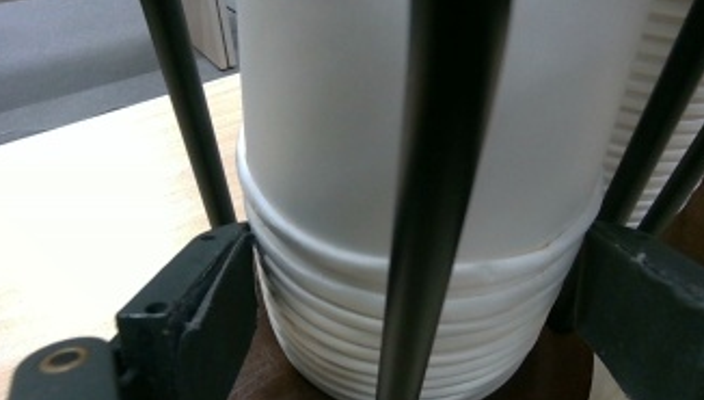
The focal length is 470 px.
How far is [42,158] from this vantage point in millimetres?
202

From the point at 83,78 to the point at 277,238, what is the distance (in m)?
1.709

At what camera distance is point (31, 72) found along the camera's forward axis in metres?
1.544

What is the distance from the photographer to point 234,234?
0.088m

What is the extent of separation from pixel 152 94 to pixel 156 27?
1528mm

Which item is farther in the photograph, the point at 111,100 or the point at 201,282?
the point at 111,100

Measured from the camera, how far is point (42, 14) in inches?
74.44

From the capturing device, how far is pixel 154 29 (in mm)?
81

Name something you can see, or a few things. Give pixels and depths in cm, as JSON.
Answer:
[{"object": "close black rod", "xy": [441, 217], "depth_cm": 3.5}]

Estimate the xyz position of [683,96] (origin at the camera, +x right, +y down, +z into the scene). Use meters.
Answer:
(0.052, -0.016, 0.071)

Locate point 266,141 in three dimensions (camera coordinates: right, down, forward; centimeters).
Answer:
(-1.2, -0.8, 6.8)

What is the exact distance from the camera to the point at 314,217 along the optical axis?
6.7 centimetres

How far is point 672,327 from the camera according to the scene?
6.5 cm

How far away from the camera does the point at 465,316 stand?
7.0 centimetres

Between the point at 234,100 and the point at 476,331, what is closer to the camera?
the point at 476,331

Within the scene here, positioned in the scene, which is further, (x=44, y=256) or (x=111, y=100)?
(x=111, y=100)

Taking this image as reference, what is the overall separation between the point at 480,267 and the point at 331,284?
22 mm

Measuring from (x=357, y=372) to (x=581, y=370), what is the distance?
6.8 centimetres
